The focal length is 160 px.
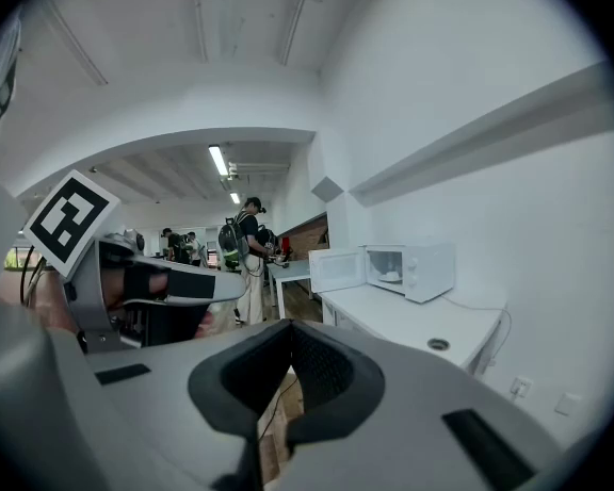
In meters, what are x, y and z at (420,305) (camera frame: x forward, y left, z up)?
(0.600, -0.488, -0.258)

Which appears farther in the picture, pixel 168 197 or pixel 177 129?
pixel 168 197

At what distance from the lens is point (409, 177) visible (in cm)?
90.9

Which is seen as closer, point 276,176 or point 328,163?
point 328,163

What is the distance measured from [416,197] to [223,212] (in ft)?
18.08

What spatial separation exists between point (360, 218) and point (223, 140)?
1565 millimetres

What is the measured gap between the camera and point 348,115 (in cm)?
113.8

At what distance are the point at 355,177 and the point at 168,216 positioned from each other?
6.10m

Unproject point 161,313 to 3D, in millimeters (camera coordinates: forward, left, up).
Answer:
(102, 123, -60)

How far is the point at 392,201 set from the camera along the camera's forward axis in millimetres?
1080

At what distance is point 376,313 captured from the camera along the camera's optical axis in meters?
0.60

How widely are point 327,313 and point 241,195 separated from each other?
5.14 m

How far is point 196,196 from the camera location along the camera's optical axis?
184.04 inches

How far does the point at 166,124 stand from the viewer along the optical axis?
0.96 metres

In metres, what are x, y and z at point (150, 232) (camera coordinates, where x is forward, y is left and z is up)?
(4.222, 5.453, 0.398)

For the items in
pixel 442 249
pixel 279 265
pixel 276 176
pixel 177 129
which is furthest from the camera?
pixel 276 176

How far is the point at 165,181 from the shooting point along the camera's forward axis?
11.564ft

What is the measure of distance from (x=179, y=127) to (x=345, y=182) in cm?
162.8

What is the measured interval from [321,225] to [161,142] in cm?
225.9

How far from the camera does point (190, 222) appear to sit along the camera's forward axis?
15.350ft

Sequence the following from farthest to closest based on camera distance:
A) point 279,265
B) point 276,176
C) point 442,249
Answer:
point 276,176 → point 279,265 → point 442,249

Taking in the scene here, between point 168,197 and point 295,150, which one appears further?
point 168,197

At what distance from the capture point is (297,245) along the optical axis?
3.77 m
